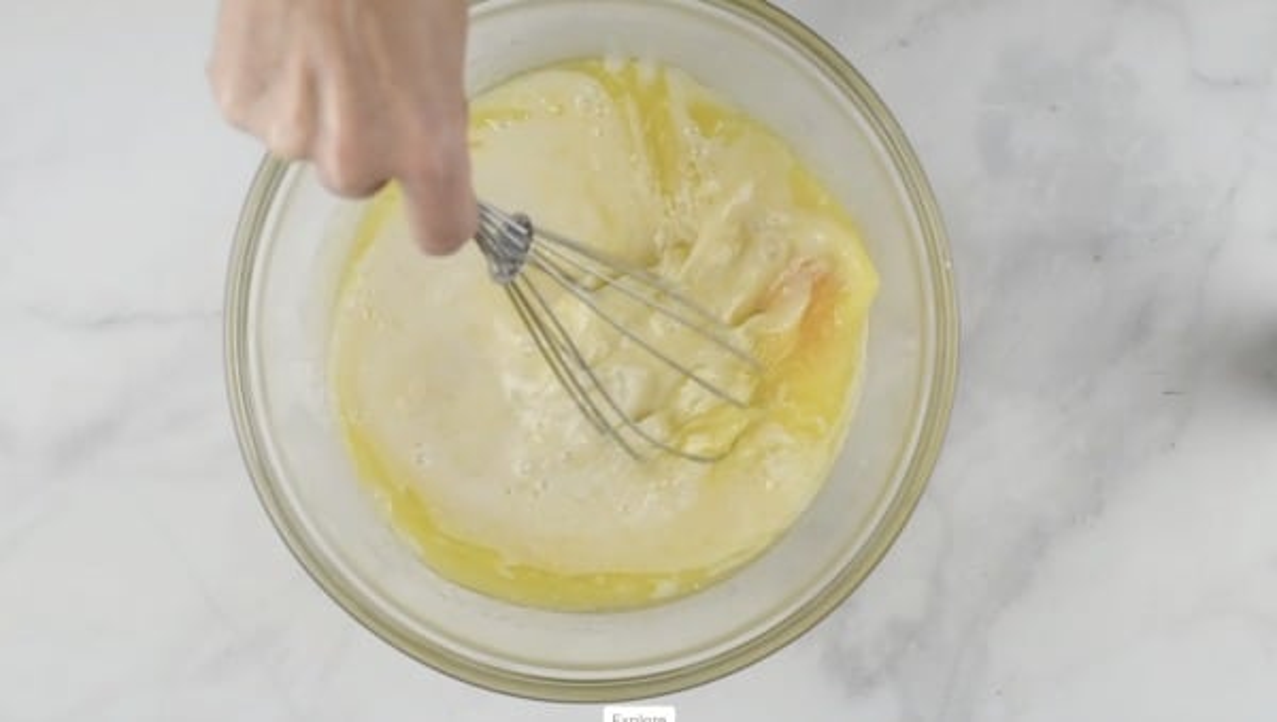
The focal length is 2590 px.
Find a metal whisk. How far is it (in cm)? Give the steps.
Location: (584, 284)
Endpoints: (479, 216), (728, 450)
Size in the image = √((728 - 479)² + (450 - 216)²) = 342 px
Real size ≈ 10.5 cm
Distance from the camera = focal length · real size / size in the image = 2590 · 10.5 / 342 = 79.5 cm
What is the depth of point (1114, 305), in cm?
83.8
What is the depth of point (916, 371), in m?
0.805
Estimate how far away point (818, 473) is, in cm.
80.9
